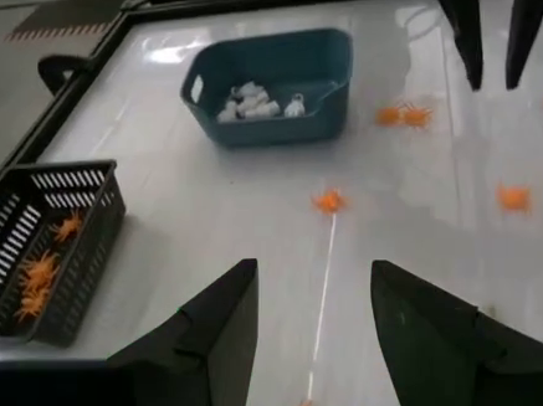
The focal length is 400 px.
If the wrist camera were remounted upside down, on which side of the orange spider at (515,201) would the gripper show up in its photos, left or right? right
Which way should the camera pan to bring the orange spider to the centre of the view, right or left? right
